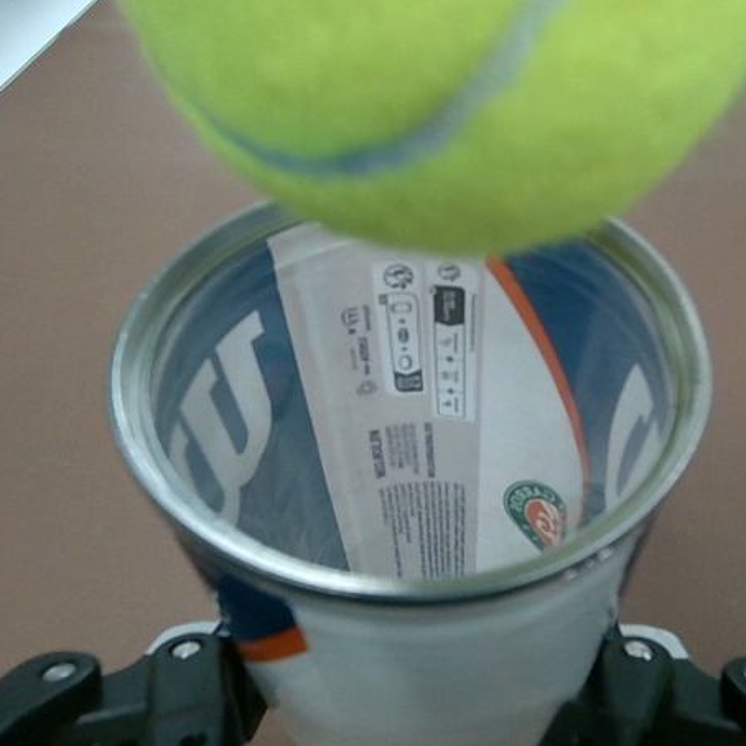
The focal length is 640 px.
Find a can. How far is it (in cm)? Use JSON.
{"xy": [410, 458], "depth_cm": 16.6}
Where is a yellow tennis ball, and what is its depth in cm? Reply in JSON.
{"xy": [481, 109], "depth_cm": 7.0}
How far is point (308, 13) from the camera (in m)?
0.066
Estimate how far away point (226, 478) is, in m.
0.135
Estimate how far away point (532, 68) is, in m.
0.068
